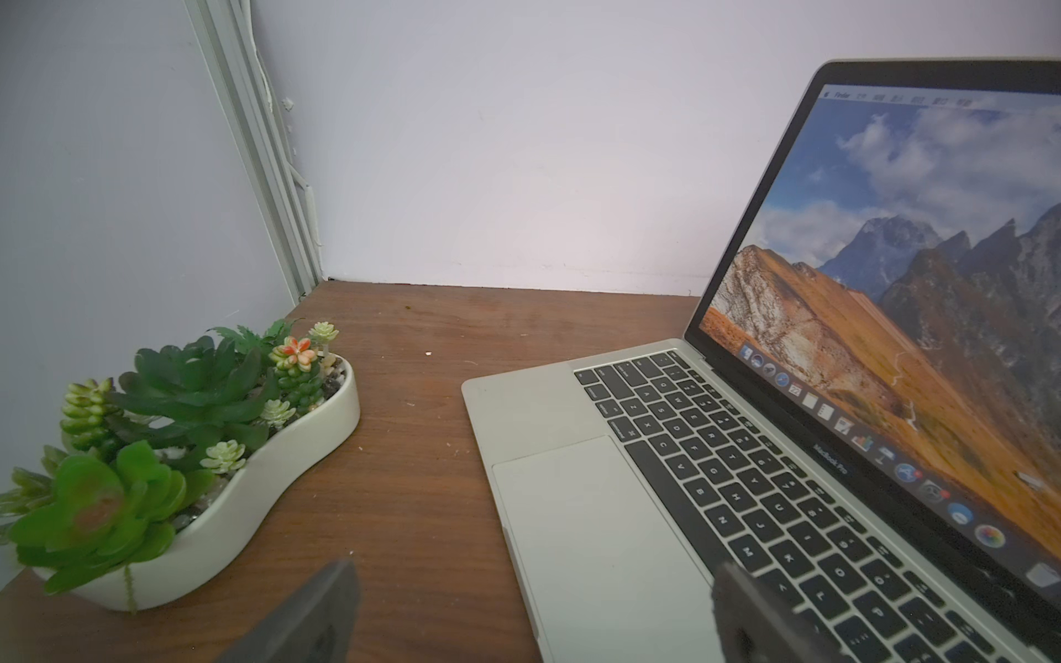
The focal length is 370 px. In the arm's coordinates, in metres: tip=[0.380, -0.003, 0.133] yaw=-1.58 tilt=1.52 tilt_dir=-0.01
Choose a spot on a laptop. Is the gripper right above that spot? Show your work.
Laptop: at (830, 443)
Going straight down, the gripper lands: below the image
Offset right in the image: about 0.211 m
Offset up in the image: about 0.138 m
Image right, in the arm's axes = (cos(yaw), sin(yaw)) = (cos(-1.58), sin(-1.58)) = (-0.009, -1.000)
Image up, in the arm's axes = (-sin(yaw), cos(yaw)) = (1.000, -0.009)
Move = offset right * image right + offset up * image up = 0.211 * (-0.009, -1.000) + 0.138 * (1.000, -0.009) = (0.136, -0.212) m
Goal = tip + move = (0.380, -0.003) + (0.136, -0.212) = (0.516, -0.215) m
Length of the move = sqrt(0.136^2 + (-0.212)^2) = 0.252 m
Lined up (within 0.02 m)? 0.252 >= 0.02, so no
